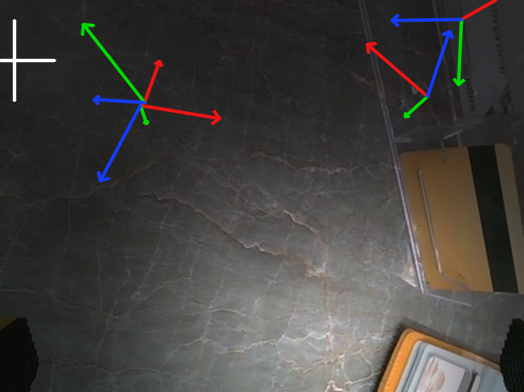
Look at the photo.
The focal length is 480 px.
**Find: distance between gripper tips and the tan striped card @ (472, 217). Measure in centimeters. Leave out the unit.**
19.4

